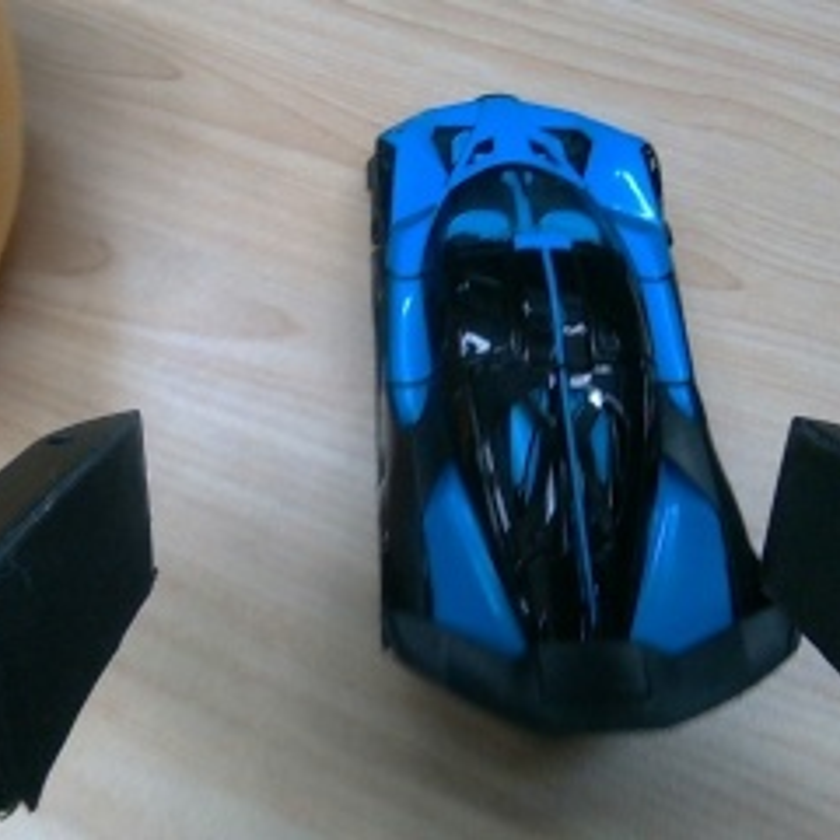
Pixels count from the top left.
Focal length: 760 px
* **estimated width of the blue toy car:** 64 mm
